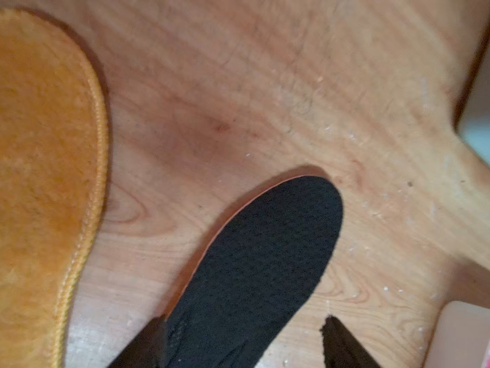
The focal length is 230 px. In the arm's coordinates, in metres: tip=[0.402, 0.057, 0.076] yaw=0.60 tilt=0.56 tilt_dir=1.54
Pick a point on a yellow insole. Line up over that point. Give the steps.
Yellow insole: at (10, 142)
Spot straight below the gripper: (212, 281)
Offset right in the image ≈ -0.097 m
Offset up in the image ≈ 0.075 m
Image right, in the arm's axes = (cos(yaw), sin(yaw)) = (cos(0.60), sin(0.60)) = (0.825, 0.565)
Image up, in the arm's axes = (-sin(yaw), cos(yaw)) = (-0.565, 0.825)
Move = offset right · image right + offset up · image up = -0.097 · (0.825, 0.565) + 0.075 · (-0.565, 0.825) = (-0.122, 0.007) m
New position = tip + move = (0.402, 0.057) + (-0.122, 0.007) = (0.280, 0.064) m
Distance to move = √((-0.122)² + 0.007²) = 0.122 m
Lined up before moving (within 0.02 m)? 0.122 ≥ 0.02, so no
